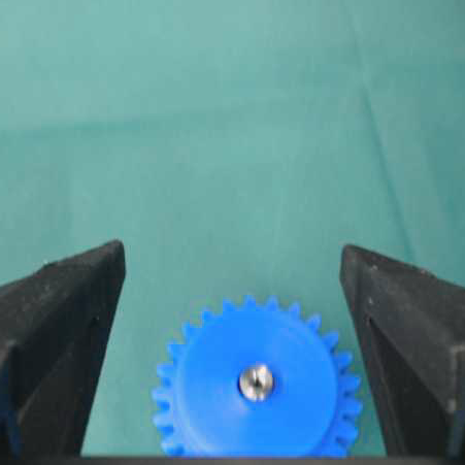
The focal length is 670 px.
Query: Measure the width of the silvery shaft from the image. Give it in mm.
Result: It's about 13mm across.
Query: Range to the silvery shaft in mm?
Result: It's 239mm away.
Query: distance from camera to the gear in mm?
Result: Depth: 240mm.
